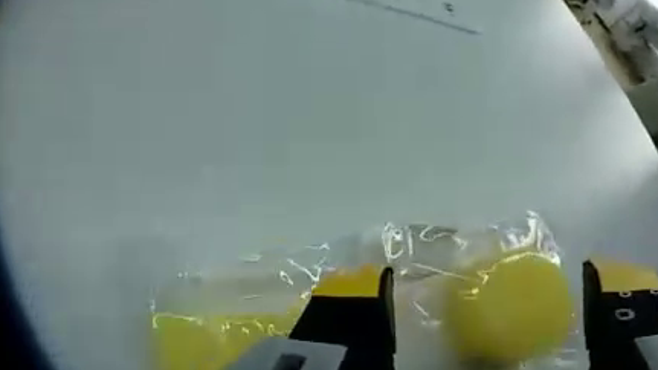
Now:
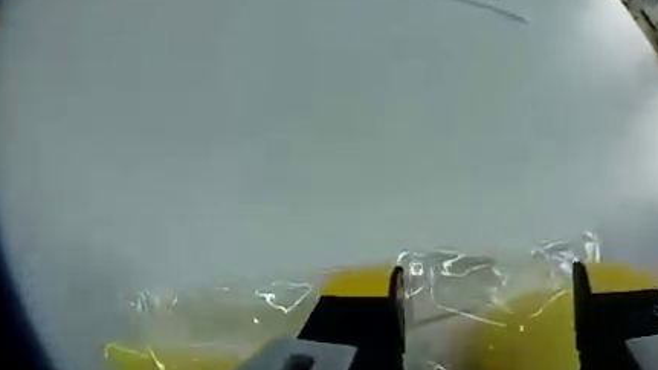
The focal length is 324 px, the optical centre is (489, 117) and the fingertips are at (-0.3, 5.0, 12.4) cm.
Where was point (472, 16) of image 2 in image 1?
[432, 31]
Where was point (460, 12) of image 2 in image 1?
[421, 29]
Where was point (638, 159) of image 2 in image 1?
[588, 156]
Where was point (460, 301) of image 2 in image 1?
[432, 260]
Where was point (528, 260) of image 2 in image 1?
[483, 231]
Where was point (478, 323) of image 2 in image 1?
[454, 278]
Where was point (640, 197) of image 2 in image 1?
[585, 187]
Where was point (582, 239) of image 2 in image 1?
[526, 216]
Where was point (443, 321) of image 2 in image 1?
[425, 279]
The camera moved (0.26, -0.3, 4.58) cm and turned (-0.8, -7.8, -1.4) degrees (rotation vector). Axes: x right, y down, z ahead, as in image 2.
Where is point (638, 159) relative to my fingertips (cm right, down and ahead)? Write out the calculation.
Same point in image 1: (588, 156)
Lens distortion: small
With the camera's turn undone = (588, 156) rotated by (0.8, 7.8, 1.4) degrees = (637, 156)
Parallax in y = 156 - 159 = -3 px, too small to triangulate
Depth ≈ 33.3 cm
Right of the camera ≈ 16.8 cm
Down from the camera ≈ 4.8 cm
Offset = (right, down, depth) - fingertips = (16.8, 4.8, 33.3) - (-0.3, 5.0, 12.4) = (17.1, -0.2, 20.9) cm
Is that point where the fingertips would close? no
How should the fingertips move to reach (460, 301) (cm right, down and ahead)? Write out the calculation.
Same point in image 1: (432, 260)
Lens distortion: too large to triangulate
Depth ≈ 14.6 cm
Right of the camera ≈ -1.5 cm
Down from the camera ≈ 9.5 cm
Offset = (right, down, depth) - fingertips = (-1.5, 9.5, 14.6) - (-0.3, 5.0, 12.4) = (-1.2, 4.5, 2.2) cm
Is that point where the fingertips would close? no
